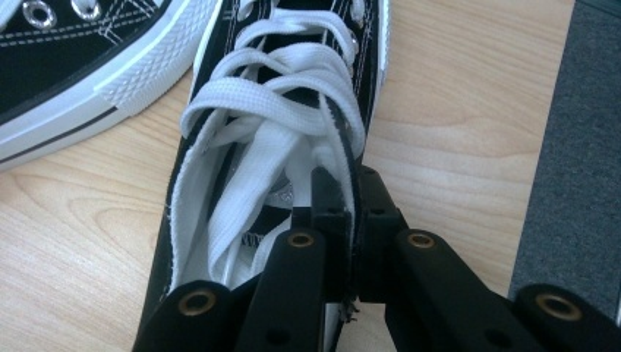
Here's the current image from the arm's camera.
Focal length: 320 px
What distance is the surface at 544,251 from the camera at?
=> That's 80.5 centimeters.
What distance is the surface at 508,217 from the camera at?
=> That's 16.6 centimeters.
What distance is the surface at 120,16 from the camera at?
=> That's 13.5 centimeters.
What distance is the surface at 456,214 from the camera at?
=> That's 16.4 centimeters.
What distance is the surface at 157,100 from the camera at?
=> That's 17.0 centimeters.
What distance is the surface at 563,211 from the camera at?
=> That's 83.1 centimeters.
